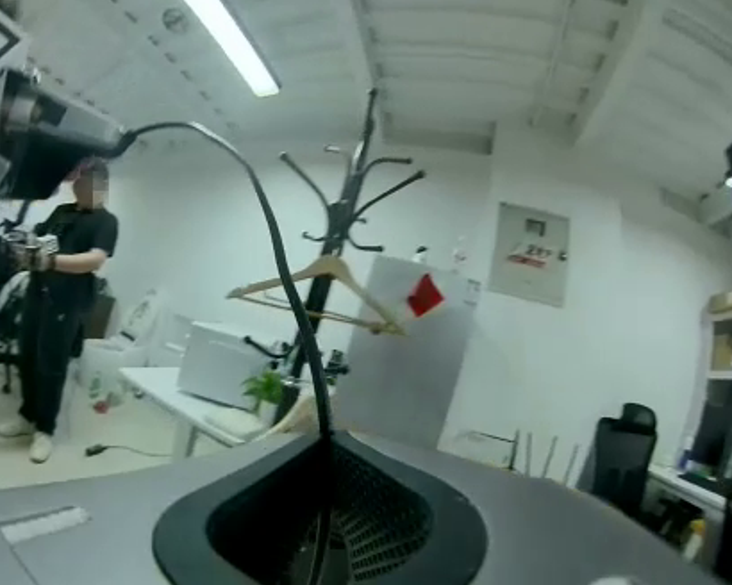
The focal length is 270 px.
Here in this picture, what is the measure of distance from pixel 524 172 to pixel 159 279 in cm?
315.9

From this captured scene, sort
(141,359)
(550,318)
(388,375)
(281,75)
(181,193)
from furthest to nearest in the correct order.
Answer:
(181,193) → (141,359) → (281,75) → (550,318) → (388,375)

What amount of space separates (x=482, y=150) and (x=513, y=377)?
5.292 feet

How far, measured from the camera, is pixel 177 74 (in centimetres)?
161.9

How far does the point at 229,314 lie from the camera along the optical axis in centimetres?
194.1

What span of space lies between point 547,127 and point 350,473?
94.26 inches

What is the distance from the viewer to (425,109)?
184.7 cm

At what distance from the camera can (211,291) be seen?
6.632ft

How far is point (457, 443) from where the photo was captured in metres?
1.340

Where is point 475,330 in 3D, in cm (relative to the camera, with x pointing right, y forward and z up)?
(61.1, 145.9, -20.8)

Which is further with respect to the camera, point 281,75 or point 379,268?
point 281,75

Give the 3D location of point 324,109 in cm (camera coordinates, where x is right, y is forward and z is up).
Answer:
(-31.4, 200.6, 153.7)

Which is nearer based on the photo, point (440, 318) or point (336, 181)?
point (440, 318)

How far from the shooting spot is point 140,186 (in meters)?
2.605

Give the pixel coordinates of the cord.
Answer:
(274,234)

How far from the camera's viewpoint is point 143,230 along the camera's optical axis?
2.386 m

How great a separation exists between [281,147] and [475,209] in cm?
176.3

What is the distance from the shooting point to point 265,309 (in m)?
1.894
